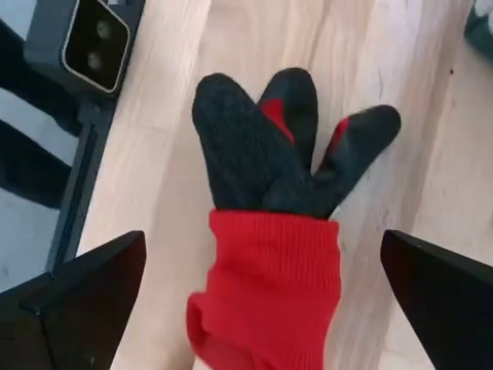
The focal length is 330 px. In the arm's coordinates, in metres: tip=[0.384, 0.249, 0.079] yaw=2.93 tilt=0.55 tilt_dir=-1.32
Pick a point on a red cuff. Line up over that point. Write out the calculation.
Red cuff: pixel (261, 313)
Spot straight below the gripper: (272, 243)
Offset right in the image ≈ -0.004 m
Offset up in the image ≈ -0.028 m
Image right, in the arm's axes = (cos(yaw), sin(yaw)) = (cos(2.93), sin(2.93)) = (-0.978, 0.210)
Image up, in the arm's axes = (-sin(yaw), cos(yaw)) = (-0.210, -0.978)
Move = offset right × image right + offset up × image up = -0.004 × (-0.978, 0.210) + (-0.028) × (-0.210, -0.978) = (0.010, 0.027) m
Target = tip + move = (0.384, 0.249) + (0.010, 0.027) = (0.394, 0.276) m
Distance to move = √(0.010² + 0.027²) = 0.029 m
Lined up already (within 0.02 m)? 0.029 ≥ 0.02, so no
